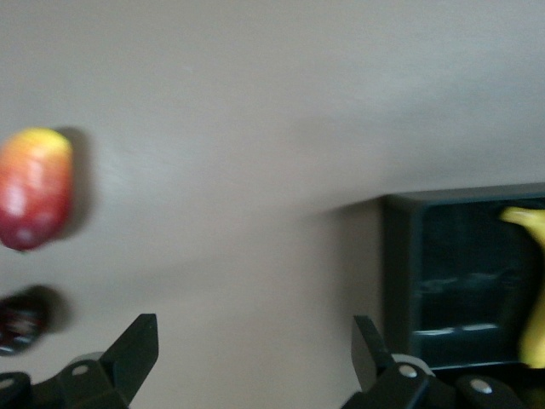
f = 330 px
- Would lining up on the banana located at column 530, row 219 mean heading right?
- Yep.
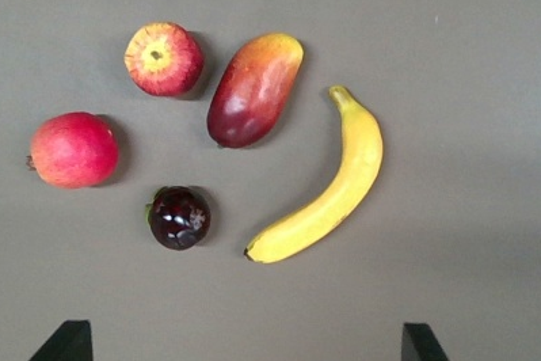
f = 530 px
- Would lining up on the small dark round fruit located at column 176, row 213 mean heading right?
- Nope.
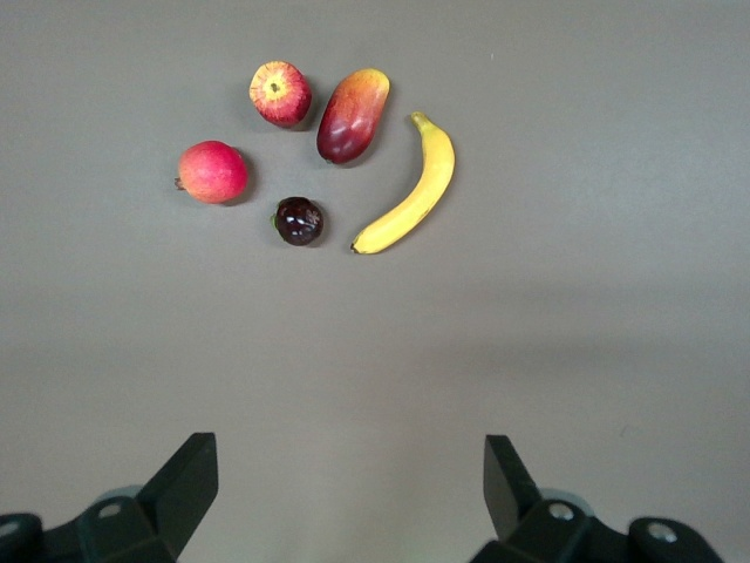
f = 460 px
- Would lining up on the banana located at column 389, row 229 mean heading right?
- Yep.
